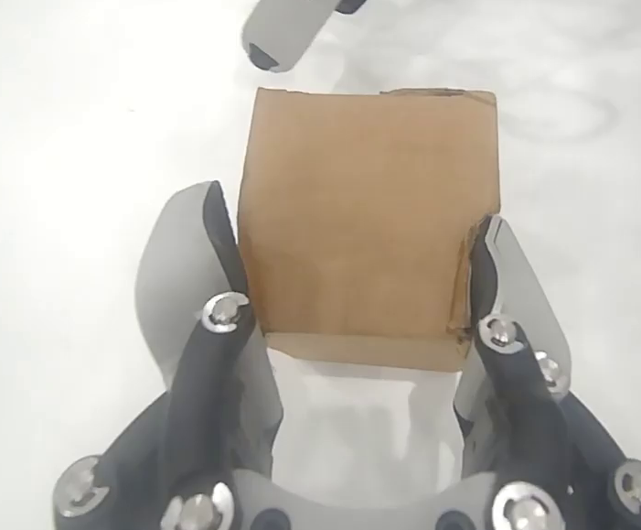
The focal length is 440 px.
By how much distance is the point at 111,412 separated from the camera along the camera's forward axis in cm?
20.6

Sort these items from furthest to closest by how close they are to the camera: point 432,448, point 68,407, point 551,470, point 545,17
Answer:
point 545,17
point 68,407
point 432,448
point 551,470

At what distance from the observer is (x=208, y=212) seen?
0.113 m

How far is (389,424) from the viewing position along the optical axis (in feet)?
0.601

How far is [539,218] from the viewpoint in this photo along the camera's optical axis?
0.200 meters

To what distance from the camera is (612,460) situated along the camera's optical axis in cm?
7.0

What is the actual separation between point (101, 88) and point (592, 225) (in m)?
0.291

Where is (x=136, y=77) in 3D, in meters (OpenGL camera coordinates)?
(-0.114, 0.115, -0.270)

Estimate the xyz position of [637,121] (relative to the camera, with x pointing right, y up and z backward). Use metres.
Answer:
(0.168, 0.075, -0.208)

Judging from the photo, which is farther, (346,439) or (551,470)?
(346,439)

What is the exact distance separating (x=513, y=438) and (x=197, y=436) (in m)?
0.051

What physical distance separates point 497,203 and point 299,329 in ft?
0.225

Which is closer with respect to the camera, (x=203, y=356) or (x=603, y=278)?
(x=203, y=356)

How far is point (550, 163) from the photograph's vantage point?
0.208 metres

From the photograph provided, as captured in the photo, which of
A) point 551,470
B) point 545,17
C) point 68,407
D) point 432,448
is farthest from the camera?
point 545,17

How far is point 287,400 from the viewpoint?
0.636ft

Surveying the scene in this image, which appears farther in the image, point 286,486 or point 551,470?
point 286,486

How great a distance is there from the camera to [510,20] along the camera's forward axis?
240 mm

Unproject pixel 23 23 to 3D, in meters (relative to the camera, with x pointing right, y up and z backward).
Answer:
(-0.209, 0.168, -0.302)

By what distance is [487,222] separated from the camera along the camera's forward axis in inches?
4.71

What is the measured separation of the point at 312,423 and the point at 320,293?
87 millimetres

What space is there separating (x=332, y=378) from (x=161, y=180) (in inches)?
5.52

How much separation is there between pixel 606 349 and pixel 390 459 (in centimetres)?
10.3
